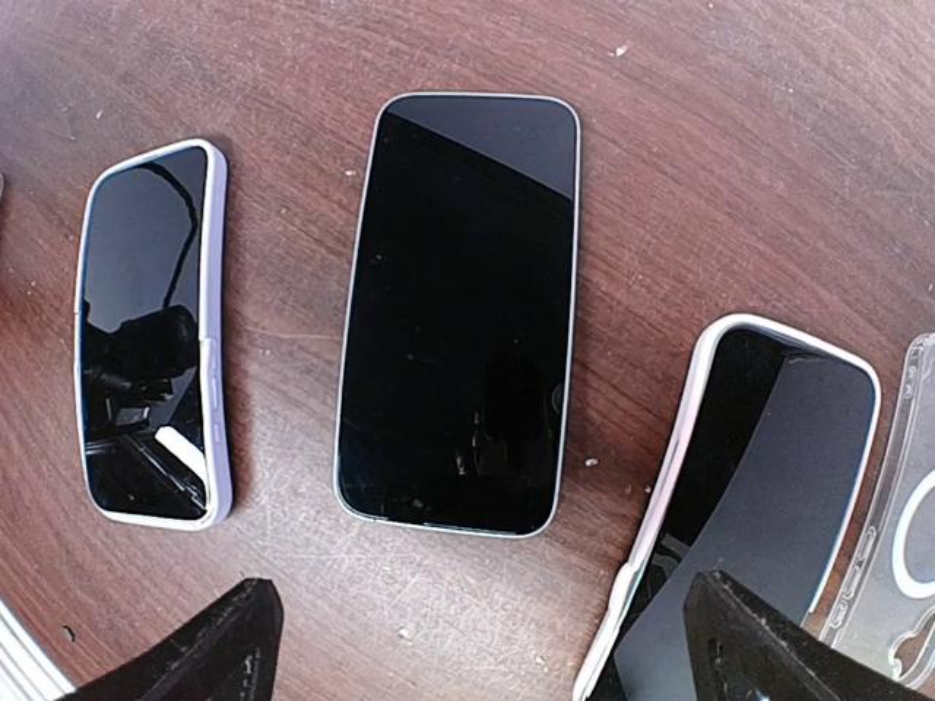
Suppose a straight sweep across the picture passes the white-cased phone near (745, 497) and then the bare phone near (460, 314). Does it end on the left or right side?
=> left
After rotating the image 360 degrees, does the bare phone near (460, 314) appear to the left of the white-cased phone near (745, 497)?
=> yes
